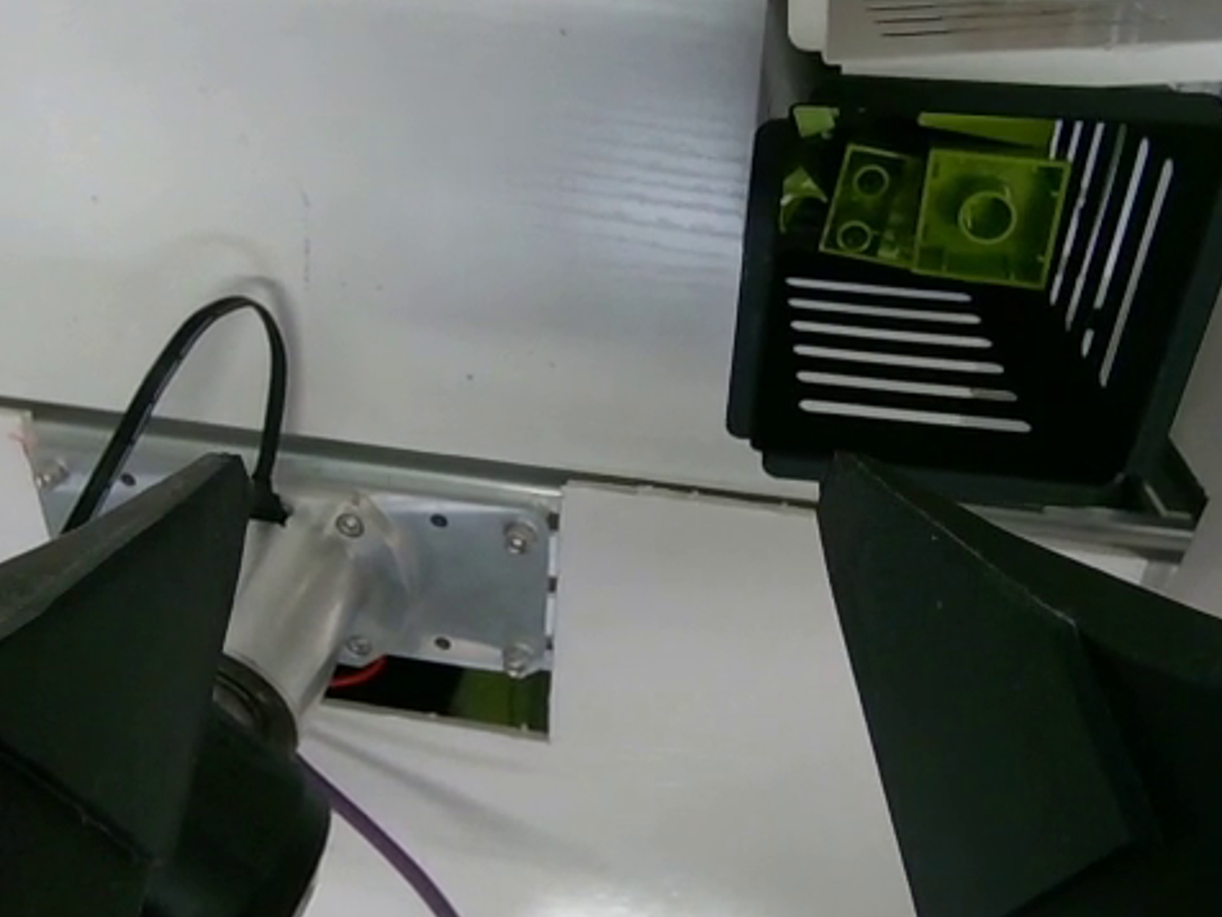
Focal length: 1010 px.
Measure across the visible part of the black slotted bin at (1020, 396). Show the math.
Actual size ≈ 8.6 cm
Opposite edges: (745, 233), (1216, 294)
Apparent size = √((1216 − 745)² + (294 − 233)²) = 475 px
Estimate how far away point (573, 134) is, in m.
0.30
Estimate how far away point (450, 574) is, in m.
0.34
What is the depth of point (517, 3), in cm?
28.2
